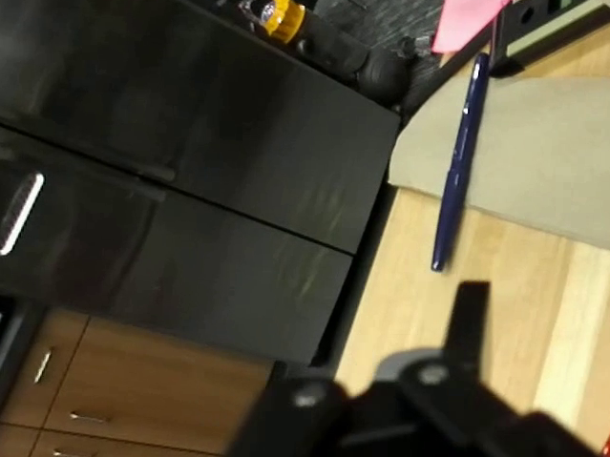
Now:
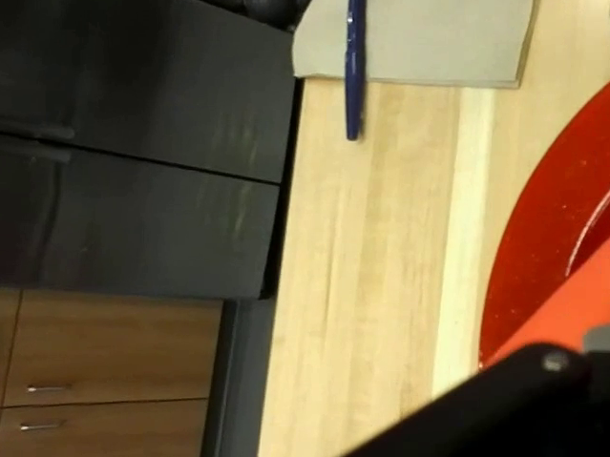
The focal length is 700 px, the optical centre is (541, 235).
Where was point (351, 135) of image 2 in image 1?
[437, 264]
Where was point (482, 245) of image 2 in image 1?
hidden
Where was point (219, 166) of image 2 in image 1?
[301, 227]
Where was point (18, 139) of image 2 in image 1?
[124, 173]
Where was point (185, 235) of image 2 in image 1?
[254, 288]
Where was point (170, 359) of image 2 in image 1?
[211, 410]
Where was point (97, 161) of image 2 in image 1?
[190, 205]
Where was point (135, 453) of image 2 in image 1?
out of view
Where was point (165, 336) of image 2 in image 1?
[212, 386]
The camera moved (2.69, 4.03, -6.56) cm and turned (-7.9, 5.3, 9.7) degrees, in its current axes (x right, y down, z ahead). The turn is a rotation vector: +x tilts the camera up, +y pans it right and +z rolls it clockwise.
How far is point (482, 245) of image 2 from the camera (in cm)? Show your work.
Match in image 1: hidden, so can't triangulate
Estimated depth: about 35.9 cm
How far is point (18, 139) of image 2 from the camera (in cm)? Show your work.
Match in image 1: (124, 173)
Lens distortion: small
Without the rotation = (124, 173) rotated by (7.9, -5.3, -9.7) degrees = (10, 151)
Shift in y = 151 - 139 = 12 px
Pixels from centre = 151 - 235 = -84 px
Depth = (focal length * move down - pixels from centre * move ahead) / shift = (700 * 4.03 - (-84) * (-6.56)) / 12 = (2821 - 551.04) / 12 = 2269.96 / 12 = 189.2 cm
